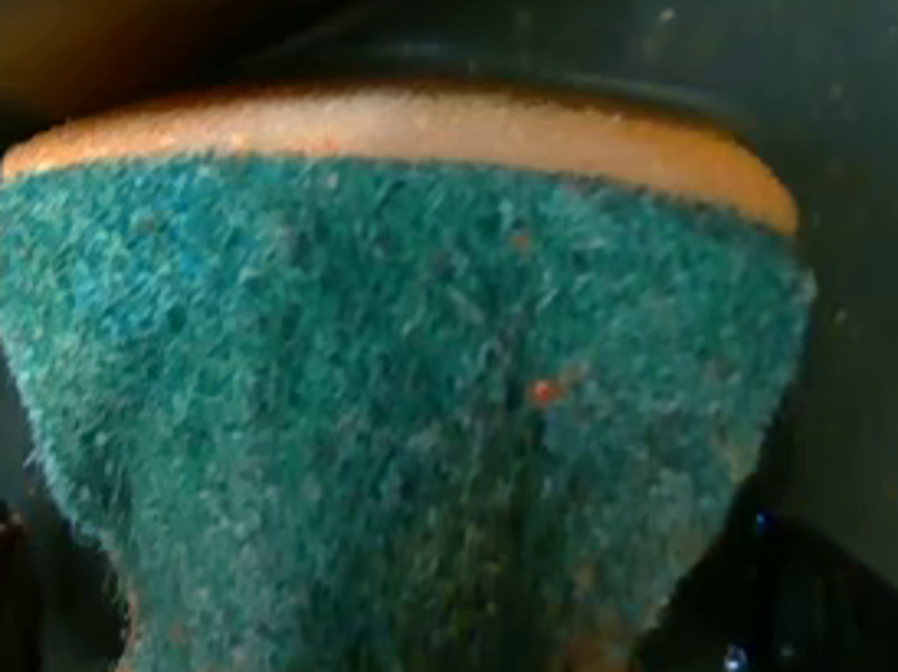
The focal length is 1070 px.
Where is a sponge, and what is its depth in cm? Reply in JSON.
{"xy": [401, 375], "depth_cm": 7.3}
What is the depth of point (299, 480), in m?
0.07
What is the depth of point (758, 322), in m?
0.08
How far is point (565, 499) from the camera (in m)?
0.08
